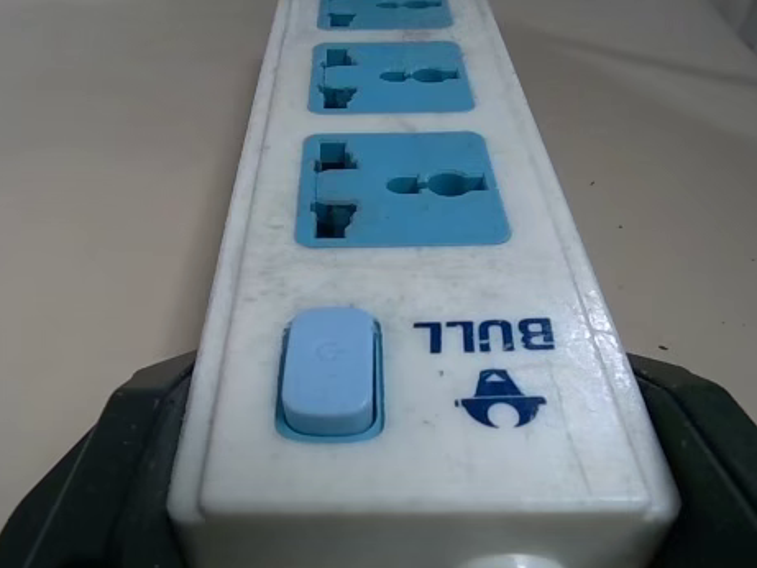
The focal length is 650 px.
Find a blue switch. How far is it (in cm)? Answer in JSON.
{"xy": [330, 370], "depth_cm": 7.7}
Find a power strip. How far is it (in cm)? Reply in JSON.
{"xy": [419, 440], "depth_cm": 7.4}
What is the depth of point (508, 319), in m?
0.086
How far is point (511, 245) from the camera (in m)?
0.097
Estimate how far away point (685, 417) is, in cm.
7.2
